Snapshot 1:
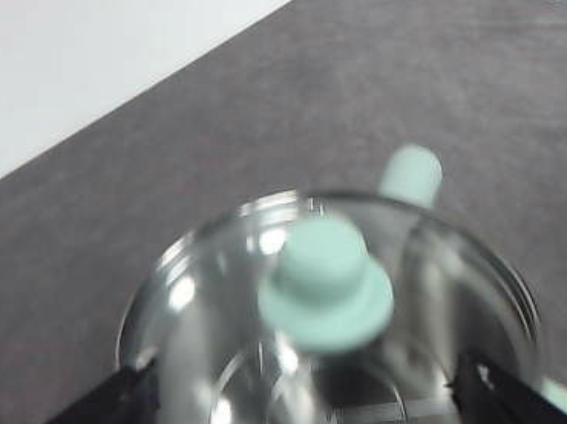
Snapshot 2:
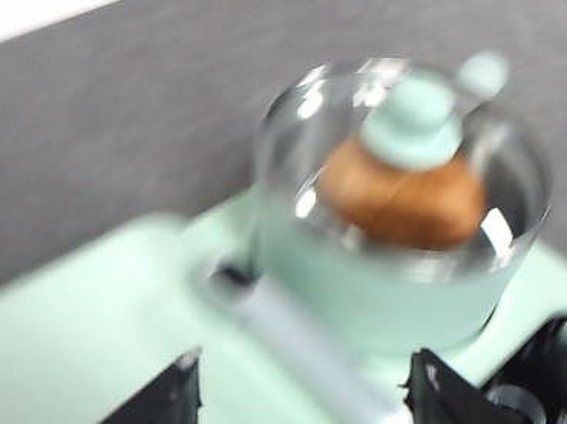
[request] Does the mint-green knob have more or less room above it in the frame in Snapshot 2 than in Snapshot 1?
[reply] less
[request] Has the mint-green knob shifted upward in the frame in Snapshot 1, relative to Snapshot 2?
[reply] no
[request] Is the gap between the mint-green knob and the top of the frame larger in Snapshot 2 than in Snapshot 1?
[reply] no
